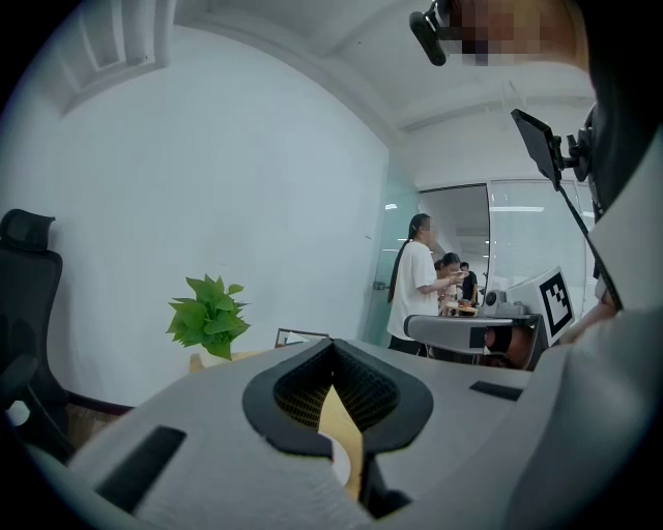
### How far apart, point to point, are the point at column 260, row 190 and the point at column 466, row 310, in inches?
approx. 139.1 inches

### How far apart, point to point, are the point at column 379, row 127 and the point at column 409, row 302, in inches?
approx. 89.9 inches

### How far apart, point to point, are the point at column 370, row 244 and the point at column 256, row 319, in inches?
approx. 42.8 inches

